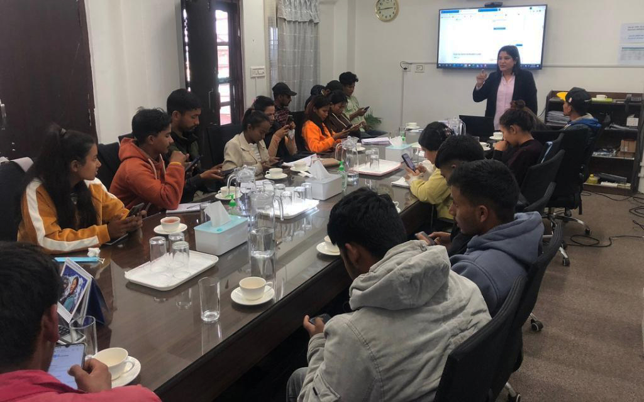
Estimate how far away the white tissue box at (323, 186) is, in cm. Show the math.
Endpoints: (311, 190), (344, 183)
Real size: about 17.6 cm
Size in the image = sqrt((344 - 311)^2 + (190 - 183)^2) = 34 px
Focal length: about 490 px
Depth = focal length * real size / size in the image = 490 * 17.6 / 34 = 253.6 cm
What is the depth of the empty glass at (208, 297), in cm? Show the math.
Endpoints: (209, 276), (209, 323)
Real size: about 13.3 cm
Size in the image = 323 - 276 = 47 px
Depth = focal length * real size / size in the image = 490 * 13.3 / 47 = 138.7 cm
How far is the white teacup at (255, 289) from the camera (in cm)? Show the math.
Endpoints: (239, 285), (267, 285)
Real size: about 8.6 cm
Size in the image = 267 - 239 = 28 px
Depth = focal length * real size / size in the image = 490 * 8.6 / 28 = 150.5 cm
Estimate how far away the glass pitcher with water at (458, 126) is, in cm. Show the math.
Endpoints: (448, 125), (465, 125)
Real size: about 15.2 cm
Size in the image = 465 - 448 = 17 px
Depth = focal length * real size / size in the image = 490 * 15.2 / 17 = 438.1 cm
